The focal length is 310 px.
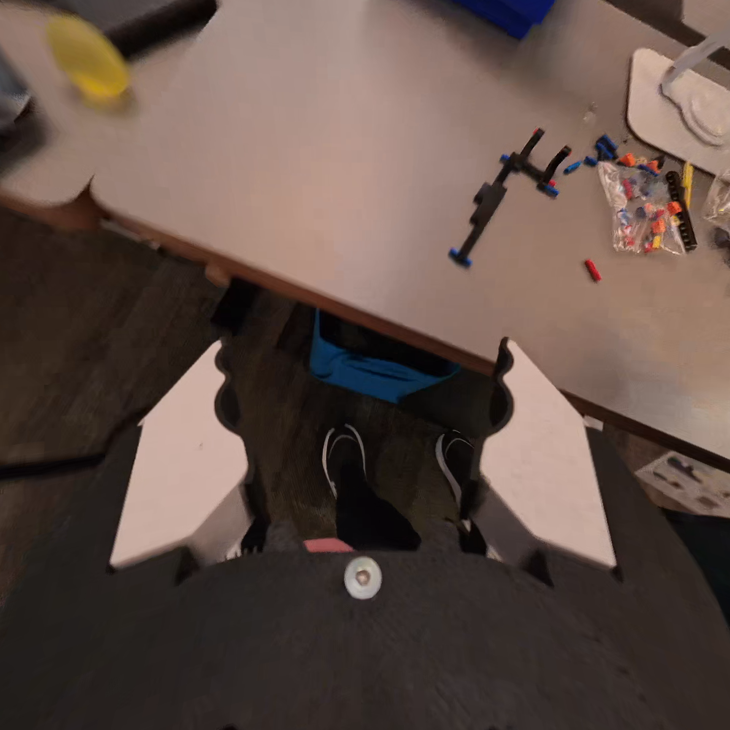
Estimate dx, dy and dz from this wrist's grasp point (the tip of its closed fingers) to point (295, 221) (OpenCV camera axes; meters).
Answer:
(-0.060, -0.109, 0.114)

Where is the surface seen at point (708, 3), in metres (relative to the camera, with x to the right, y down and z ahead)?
(0.535, -0.564, 0.478)

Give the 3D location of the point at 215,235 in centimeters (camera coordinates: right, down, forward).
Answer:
(-12.2, -10.5, 25.0)

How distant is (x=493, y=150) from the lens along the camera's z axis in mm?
326

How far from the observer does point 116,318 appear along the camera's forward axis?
862mm

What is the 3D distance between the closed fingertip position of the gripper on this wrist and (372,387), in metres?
0.668

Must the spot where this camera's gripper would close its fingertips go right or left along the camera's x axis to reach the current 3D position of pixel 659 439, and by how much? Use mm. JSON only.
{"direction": "right", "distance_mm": 295}

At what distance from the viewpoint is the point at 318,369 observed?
822mm

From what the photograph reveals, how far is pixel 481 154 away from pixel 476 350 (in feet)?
0.711

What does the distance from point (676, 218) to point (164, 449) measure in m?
0.528

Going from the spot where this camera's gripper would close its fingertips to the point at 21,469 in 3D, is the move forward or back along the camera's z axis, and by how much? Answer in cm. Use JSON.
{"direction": "forward", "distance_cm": 25.6}

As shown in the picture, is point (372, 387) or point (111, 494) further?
point (372, 387)

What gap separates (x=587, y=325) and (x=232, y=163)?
0.360 m

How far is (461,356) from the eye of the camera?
28.1 centimetres

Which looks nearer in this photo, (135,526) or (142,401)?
(135,526)

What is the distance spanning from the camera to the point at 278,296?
3.155ft

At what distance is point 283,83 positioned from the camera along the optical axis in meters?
0.296

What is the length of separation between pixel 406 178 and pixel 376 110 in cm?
8.3

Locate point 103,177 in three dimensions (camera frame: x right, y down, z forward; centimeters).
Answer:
(-20.7, -14.9, 24.3)

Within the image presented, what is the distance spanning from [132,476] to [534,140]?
426 millimetres

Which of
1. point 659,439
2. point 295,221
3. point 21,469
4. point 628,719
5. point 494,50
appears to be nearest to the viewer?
point 628,719

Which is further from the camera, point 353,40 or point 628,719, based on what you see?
point 353,40

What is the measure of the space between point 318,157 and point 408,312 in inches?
6.63

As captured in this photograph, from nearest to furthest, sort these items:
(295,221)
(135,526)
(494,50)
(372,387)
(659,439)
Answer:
(135,526), (295,221), (659,439), (494,50), (372,387)

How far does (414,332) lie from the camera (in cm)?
26.9

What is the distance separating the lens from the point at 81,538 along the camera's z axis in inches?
2.28

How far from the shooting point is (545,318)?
11.45 inches
